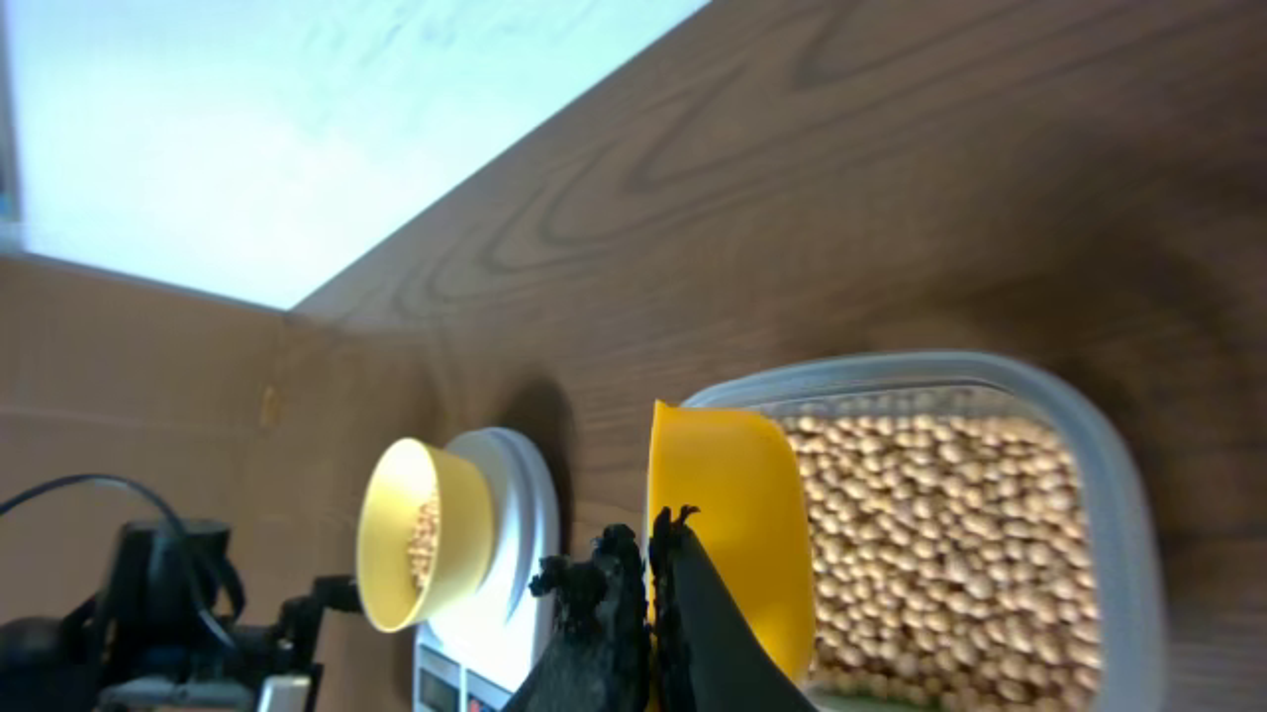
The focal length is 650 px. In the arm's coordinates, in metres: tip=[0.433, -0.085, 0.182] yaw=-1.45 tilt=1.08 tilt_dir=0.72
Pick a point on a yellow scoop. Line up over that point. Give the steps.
Yellow scoop: pixel (715, 473)
Going straight down, the gripper lands at: (990, 603)
Gap right in the image: about 0.002 m
Gap up in the image: about 0.019 m
Image right, in the arm's axes = (cos(yaw), sin(yaw)) = (cos(-1.45), sin(-1.45)) = (0.121, -0.993)
Image up, in the arm's axes = (-sin(yaw), cos(yaw)) = (0.993, 0.121)
Move = gap right * image right + gap up * image up = 0.002 * (0.121, -0.993) + 0.019 * (0.993, 0.121) = (0.019, 0.000) m
Target = tip + move = (0.433, -0.085) + (0.019, 0.000) = (0.452, -0.085) m
Length of the move = sqrt(0.019^2 + 0.000^2) = 0.019 m
Lined up to begin with (within 0.02 m)? 0.019 < 0.02, so yes
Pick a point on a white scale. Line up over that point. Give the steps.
White scale: pixel (482, 641)
Going straight down, the gripper lands at: (990, 603)
Gap right in the image: about -0.327 m
Gap up in the image: about -0.021 m
Image right, in the arm's axes = (cos(yaw), sin(yaw)) = (cos(-1.45), sin(-1.45)) = (0.121, -0.993)
Image up, in the arm's axes = (-sin(yaw), cos(yaw)) = (0.993, 0.121)
Move = gap right * image right + gap up * image up = -0.327 * (0.121, -0.993) + (-0.021) * (0.993, 0.121) = (-0.060, 0.322) m
Target = tip + move = (0.433, -0.085) + (-0.060, 0.322) = (0.373, 0.237) m
Length of the move = sqrt((-0.060)^2 + 0.322^2) = 0.328 m
Lined up to begin with (within 0.02 m)? 0.328 >= 0.02, so no
